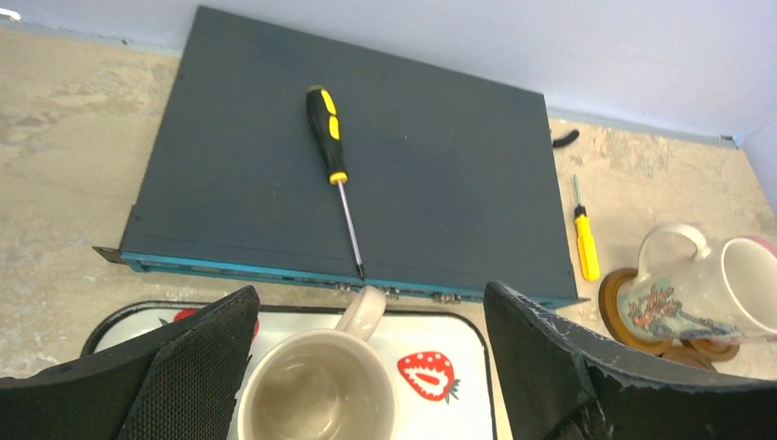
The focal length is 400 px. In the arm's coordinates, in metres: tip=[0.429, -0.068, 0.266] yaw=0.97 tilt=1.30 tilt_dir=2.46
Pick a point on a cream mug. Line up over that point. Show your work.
Cream mug: pixel (319, 387)
Going straight down, the gripper lands at: (327, 340)
Gap right in the picture ~ 0.014 m (measured parallel to the ground, though from here the point appears left of the landing spot)
Gap up in the picture ~ -0.020 m
Picture right, in the arm's axes = (cos(yaw), sin(yaw)) = (cos(0.97), sin(0.97)) = (0.565, 0.825)
Picture up, in the arm's axes = (-sin(yaw), cos(yaw)) = (-0.825, 0.565)
Move = gap right * picture right + gap up * picture up = 0.014 * (0.565, 0.825) + (-0.020) * (-0.825, 0.565) = (0.024, 0.000) m
Target = tip + move = (0.429, -0.068) + (0.024, 0.000) = (0.453, -0.068) m
Distance to move = sqrt(0.024**2 + 0.000**2) = 0.024 m
Lined up before the move (within 0.02 m)? 0.024 >= 0.02, so no
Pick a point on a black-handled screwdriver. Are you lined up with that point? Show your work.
Black-handled screwdriver: pixel (322, 112)
Going straight down, the gripper lands at: (327, 340)
Gap right in the picture ~ -0.015 m
Gap up in the picture ~ 0.227 m
Picture right, in the arm's axes = (cos(yaw), sin(yaw)) = (cos(0.97), sin(0.97)) = (0.565, 0.825)
Picture up, in the arm's axes = (-sin(yaw), cos(yaw)) = (-0.825, 0.565)
Move = gap right * picture right + gap up * picture up = -0.015 * (0.565, 0.825) + 0.227 * (-0.825, 0.565) = (-0.196, 0.116) m
Target = tip + move = (0.429, -0.068) + (-0.196, 0.116) = (0.233, 0.048) m
Distance to move = sqrt((-0.196)**2 + 0.116**2) = 0.228 m
Lined up (within 0.02 m)? 0.228 >= 0.02, so no
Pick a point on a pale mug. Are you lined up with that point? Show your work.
Pale mug: pixel (710, 302)
Going straight down, the gripper lands at: (327, 340)
Gap right in the picture ~ 0.362 m
Gap up in the picture ~ 0.056 m
Picture right, in the arm's axes = (cos(yaw), sin(yaw)) = (cos(0.97), sin(0.97)) = (0.565, 0.825)
Picture up, in the arm's axes = (-sin(yaw), cos(yaw)) = (-0.825, 0.565)
Move = gap right * picture right + gap up * picture up = 0.362 * (0.565, 0.825) + 0.056 * (-0.825, 0.565) = (0.158, 0.330) m
Target = tip + move = (0.429, -0.068) + (0.158, 0.330) = (0.587, 0.262) m
Distance to move = sqrt(0.158**2 + 0.330**2) = 0.366 m
Lined up (within 0.02 m)? 0.366 >= 0.02, so no
